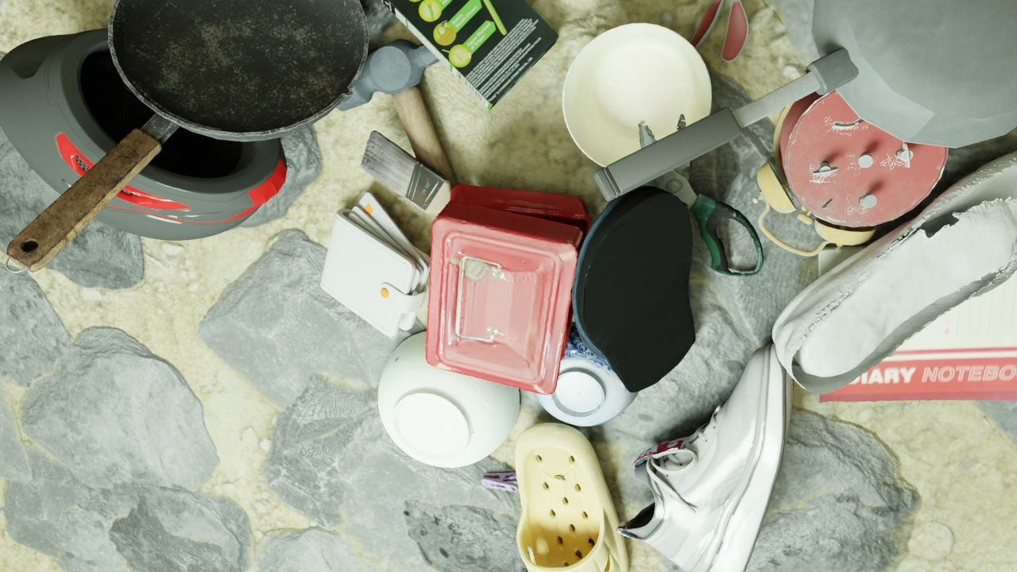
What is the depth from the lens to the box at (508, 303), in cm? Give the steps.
Opposite edges: (509, 189), (509, 386)
True size parallel to the image plane ≈ 17.4 cm
Apparent size = 386 − 189 = 197 px
Focal length ≈ 730 px
Depth = focal length × true size ÷ apparent size = 730 × 17.4 ÷ 197 = 64.5 cm
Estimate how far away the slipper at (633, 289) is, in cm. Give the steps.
Opposite edges: (633, 190), (635, 392)
True size parallel to the image plane ≈ 16.9 cm
Apparent size = √((635 − 633)² + (392 − 190)²) = 202 px
Depth = focal length × true size ÷ apparent size = 730 × 16.9 ÷ 202 = 61.1 cm
